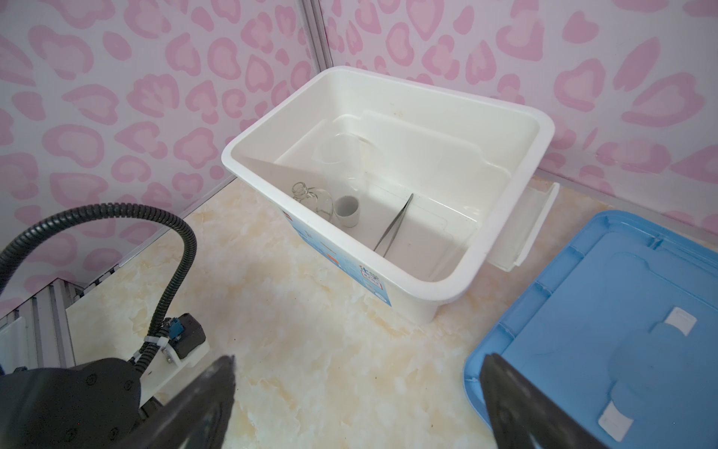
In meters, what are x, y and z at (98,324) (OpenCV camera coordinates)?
(-0.432, 0.155, 0.420)

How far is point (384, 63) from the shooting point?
555 millimetres

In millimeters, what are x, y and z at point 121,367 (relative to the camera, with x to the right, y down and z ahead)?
(-174, 98, 185)

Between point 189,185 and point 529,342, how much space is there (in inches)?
27.49

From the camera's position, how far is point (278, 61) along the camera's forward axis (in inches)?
23.77

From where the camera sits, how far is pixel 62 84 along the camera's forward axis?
392mm

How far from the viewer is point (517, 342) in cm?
29.5

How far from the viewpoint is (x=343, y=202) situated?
1.400 ft

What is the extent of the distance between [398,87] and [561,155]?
11.85 inches

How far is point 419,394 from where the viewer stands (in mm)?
290

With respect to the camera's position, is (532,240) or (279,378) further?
(279,378)

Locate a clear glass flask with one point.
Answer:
(313, 200)

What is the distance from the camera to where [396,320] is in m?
0.339

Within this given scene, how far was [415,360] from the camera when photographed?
0.310 metres

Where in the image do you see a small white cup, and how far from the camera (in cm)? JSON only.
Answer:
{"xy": [346, 210], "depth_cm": 43.0}

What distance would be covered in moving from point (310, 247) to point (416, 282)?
275 millimetres

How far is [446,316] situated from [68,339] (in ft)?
1.981

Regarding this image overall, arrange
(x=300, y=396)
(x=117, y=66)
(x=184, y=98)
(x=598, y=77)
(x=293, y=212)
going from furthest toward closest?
(x=184, y=98) → (x=117, y=66) → (x=598, y=77) → (x=300, y=396) → (x=293, y=212)

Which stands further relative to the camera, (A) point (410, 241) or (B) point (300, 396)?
(A) point (410, 241)
